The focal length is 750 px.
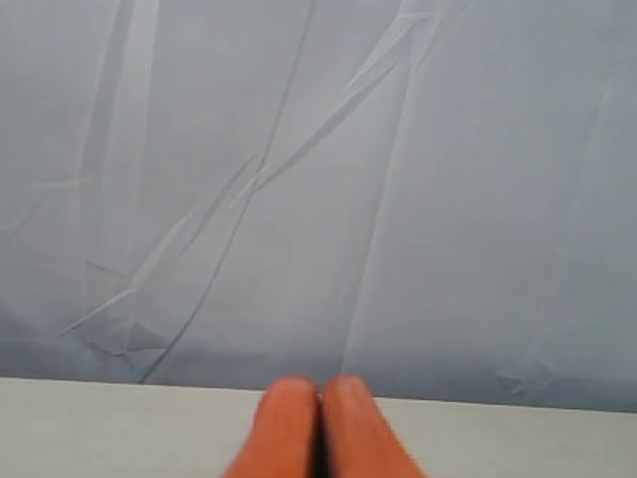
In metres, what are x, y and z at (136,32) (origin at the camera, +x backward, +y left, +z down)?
(-0.693, 0.168, -0.191)

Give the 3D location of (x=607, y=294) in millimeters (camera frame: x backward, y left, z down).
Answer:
(-963, -367, 71)

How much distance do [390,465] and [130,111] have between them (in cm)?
67.0

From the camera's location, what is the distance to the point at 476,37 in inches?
31.49

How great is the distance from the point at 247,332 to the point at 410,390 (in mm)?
226

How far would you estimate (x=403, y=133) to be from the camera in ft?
2.65

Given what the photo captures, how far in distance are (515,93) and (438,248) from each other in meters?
0.19

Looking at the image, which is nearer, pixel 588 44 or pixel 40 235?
pixel 40 235

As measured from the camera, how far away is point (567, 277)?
36.81 inches

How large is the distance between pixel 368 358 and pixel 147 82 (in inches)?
15.85

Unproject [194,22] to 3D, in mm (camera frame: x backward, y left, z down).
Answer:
(-706, 117, -204)

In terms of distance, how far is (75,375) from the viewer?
779 mm

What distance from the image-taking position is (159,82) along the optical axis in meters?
0.71

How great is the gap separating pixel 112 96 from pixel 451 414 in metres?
0.50

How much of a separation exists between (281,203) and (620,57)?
42.3cm

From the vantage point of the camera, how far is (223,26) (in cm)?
71.5

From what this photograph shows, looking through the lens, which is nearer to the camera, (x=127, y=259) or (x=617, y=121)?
(x=127, y=259)

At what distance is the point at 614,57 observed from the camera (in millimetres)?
856

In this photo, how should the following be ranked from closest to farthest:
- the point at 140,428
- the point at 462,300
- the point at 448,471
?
the point at 140,428 → the point at 448,471 → the point at 462,300

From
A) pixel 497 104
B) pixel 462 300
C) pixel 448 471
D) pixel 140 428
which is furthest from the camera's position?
pixel 462 300

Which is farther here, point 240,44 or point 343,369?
point 343,369

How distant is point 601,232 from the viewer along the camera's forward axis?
36.55 inches

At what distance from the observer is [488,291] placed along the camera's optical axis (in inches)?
35.67
